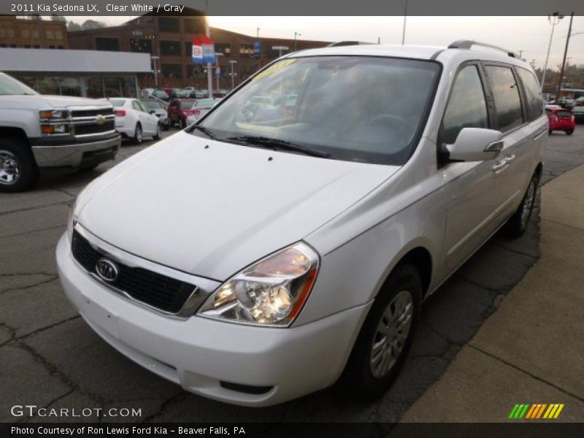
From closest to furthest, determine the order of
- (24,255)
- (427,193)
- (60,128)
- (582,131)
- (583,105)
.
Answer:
(427,193), (24,255), (60,128), (582,131), (583,105)

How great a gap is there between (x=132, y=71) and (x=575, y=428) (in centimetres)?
3714

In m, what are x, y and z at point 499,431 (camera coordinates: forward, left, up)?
(2.23, -1.04, -1.07)

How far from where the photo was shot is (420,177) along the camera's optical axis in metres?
2.40

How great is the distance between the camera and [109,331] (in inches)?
80.8

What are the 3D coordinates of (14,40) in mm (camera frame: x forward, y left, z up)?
(53156, 33160, 21364)

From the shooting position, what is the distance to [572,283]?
3938 mm

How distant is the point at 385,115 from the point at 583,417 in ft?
6.46

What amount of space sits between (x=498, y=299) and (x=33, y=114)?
20.2 ft

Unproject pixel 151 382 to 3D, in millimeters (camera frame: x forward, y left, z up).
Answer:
(2424, 767, -894)

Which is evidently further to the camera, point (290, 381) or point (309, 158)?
point (309, 158)

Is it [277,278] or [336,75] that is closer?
[277,278]

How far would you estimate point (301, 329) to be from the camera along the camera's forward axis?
5.76 feet

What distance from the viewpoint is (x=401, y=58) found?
297 centimetres

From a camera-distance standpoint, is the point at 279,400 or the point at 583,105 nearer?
the point at 279,400

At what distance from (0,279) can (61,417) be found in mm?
1876

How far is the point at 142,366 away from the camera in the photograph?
197 cm

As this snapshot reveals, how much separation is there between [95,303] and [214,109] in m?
1.89

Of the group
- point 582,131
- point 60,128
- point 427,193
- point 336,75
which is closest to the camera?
point 427,193

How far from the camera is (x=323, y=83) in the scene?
3078mm

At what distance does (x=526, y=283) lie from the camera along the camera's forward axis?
3918 millimetres

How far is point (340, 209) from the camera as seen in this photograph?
200 centimetres

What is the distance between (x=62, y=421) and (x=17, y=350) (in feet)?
2.49
